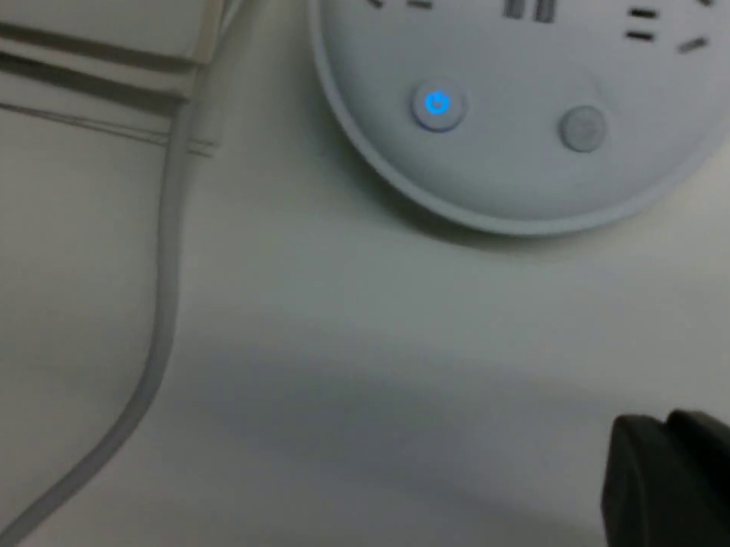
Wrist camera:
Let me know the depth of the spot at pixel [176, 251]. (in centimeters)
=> I'd say 26.5cm.
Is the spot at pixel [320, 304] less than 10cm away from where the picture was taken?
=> Nope
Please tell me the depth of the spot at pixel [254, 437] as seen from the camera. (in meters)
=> Somewhere near 0.263m.
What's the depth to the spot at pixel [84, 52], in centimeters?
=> It's about 24.3cm away.
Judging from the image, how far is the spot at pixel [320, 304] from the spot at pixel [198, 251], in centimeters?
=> Roughly 5.2cm in a straight line.
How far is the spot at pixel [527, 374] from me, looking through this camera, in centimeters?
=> I'd estimate 24.1cm.
